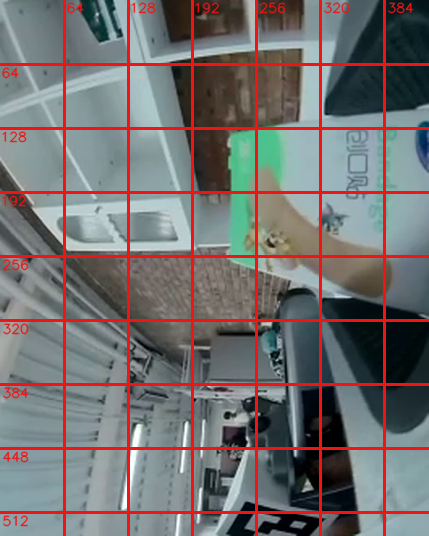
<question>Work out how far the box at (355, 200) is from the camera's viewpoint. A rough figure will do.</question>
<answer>8 cm</answer>
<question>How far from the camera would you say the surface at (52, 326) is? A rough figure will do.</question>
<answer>231 cm</answer>
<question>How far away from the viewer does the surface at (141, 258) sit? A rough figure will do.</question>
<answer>181 cm</answer>
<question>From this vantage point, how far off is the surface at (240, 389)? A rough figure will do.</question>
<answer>294 cm</answer>
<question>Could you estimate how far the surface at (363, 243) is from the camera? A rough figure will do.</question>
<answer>8 cm</answer>
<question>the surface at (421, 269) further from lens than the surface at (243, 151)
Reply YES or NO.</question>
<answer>NO</answer>
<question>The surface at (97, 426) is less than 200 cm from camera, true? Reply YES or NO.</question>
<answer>NO</answer>
